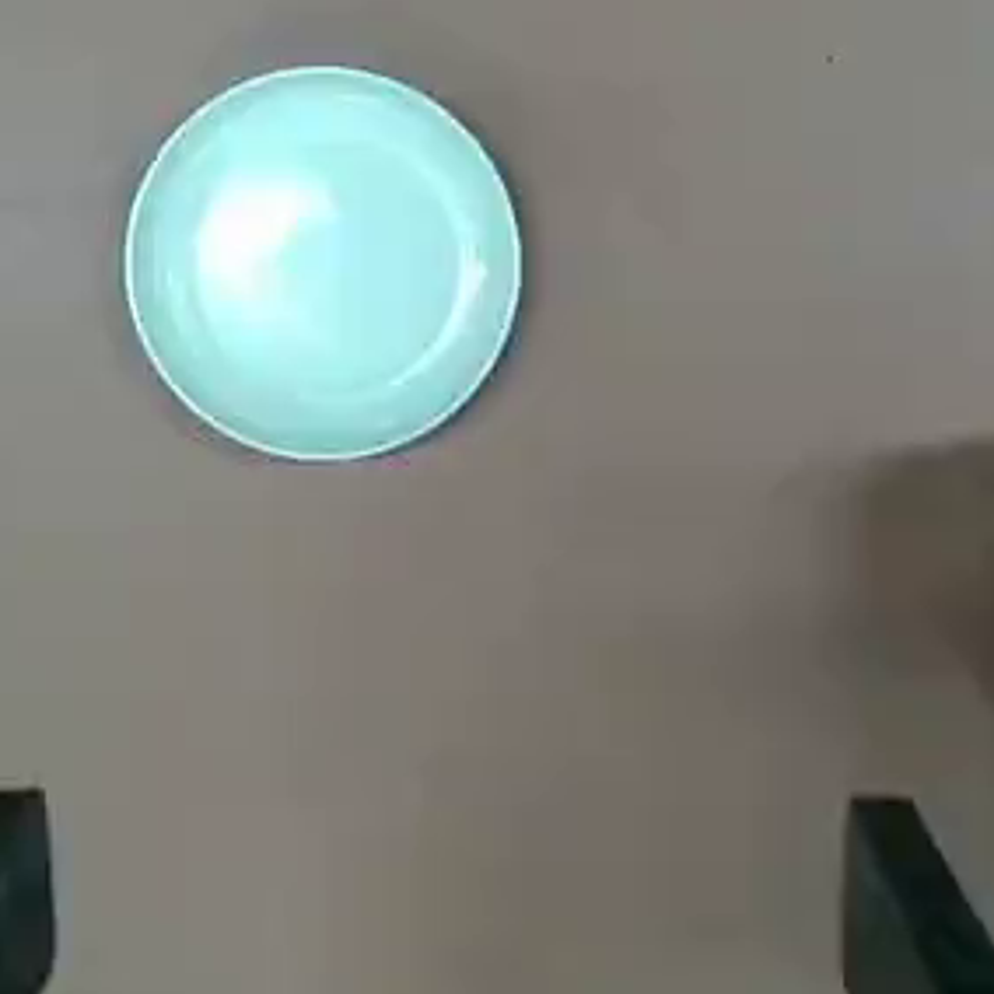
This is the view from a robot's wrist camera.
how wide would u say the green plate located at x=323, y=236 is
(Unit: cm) 20.1 centimeters.
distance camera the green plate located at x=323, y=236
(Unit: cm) 71.0 centimeters.
